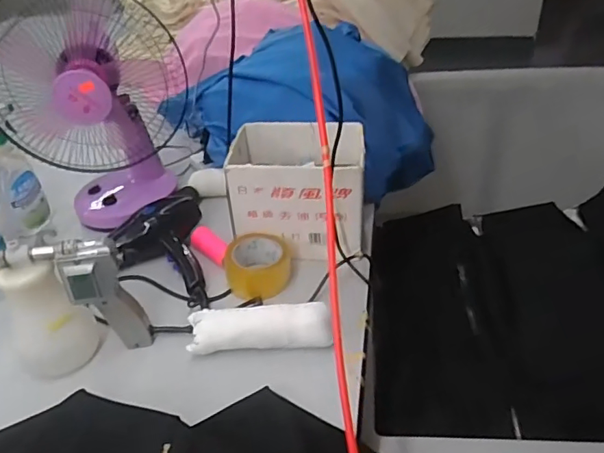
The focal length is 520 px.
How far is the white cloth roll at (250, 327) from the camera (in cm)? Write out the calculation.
Edges: (192, 332), (330, 324)
Physical span ≈ 19.7 cm
Span in pixels = √((330 - 192)² + (332 - 324)²) = 138 px
Depth = focal length × physical span / span in pixels = 520 × 19.7 / 138 = 74.2 cm
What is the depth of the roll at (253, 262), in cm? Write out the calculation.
Edges: (223, 265), (292, 265)
Physical span ≈ 11.4 cm
Span in pixels = 292 - 223 = 69 px
Depth = focal length × physical span / span in pixels = 520 × 11.4 / 69 = 85.9 cm
